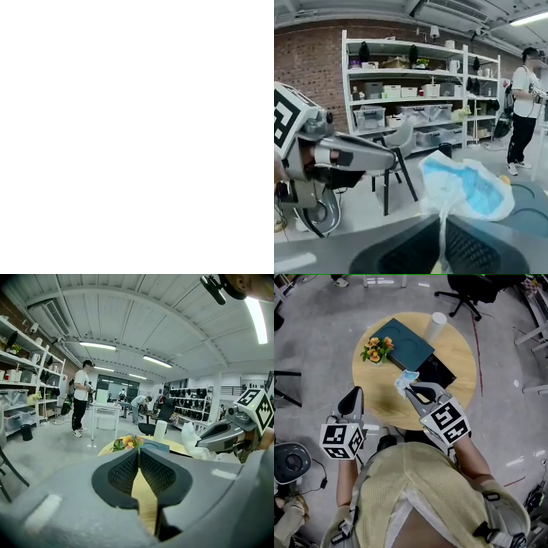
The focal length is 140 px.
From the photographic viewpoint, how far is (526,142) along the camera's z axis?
4.992 feet

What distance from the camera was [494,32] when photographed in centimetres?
291.8

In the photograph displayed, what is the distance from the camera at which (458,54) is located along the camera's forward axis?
93.42 inches

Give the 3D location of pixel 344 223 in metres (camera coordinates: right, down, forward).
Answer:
(-0.699, 0.836, 1.276)

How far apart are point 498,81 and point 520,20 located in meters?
1.352

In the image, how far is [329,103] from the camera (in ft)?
8.199

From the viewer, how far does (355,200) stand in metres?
1.597

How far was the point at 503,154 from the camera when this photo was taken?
2230mm

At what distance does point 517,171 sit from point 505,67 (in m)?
3.222

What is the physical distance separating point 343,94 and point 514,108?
275.8 centimetres

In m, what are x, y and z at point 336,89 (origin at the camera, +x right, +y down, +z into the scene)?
(-1.367, -0.848, 2.480)

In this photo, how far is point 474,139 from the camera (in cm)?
278.7

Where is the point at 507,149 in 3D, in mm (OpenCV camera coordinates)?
(1903, 245, 2420)

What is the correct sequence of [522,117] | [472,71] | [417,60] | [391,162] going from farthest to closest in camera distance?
[472,71] > [417,60] > [522,117] > [391,162]

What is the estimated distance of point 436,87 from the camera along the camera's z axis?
7.847 ft

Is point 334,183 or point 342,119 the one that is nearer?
point 334,183

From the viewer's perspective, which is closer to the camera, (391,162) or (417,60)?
(391,162)

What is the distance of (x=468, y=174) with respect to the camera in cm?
11.0

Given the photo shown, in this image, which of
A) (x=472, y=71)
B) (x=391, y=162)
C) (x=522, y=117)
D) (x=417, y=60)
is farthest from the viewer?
(x=472, y=71)

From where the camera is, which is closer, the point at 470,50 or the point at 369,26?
the point at 369,26

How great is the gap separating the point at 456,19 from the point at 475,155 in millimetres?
2701

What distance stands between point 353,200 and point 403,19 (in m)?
3.074

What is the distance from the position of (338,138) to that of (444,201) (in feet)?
0.582
